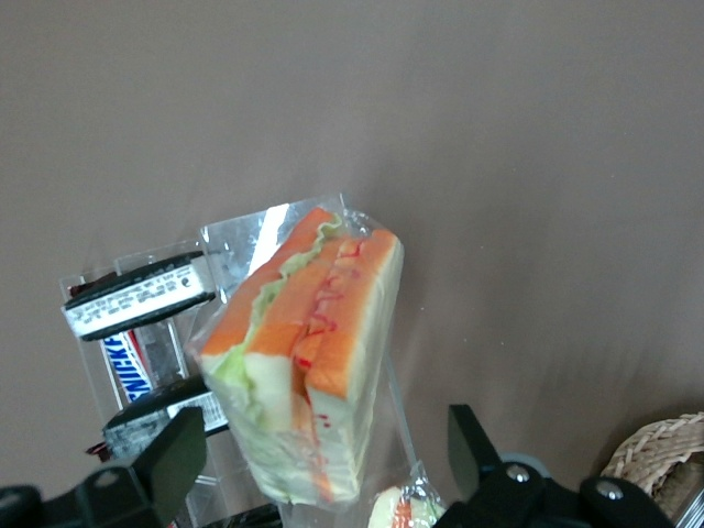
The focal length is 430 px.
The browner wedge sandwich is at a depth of 113 millimeters.
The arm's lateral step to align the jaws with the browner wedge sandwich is 7 millimeters to the left.
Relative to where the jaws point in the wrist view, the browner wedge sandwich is 34 millimeters up.
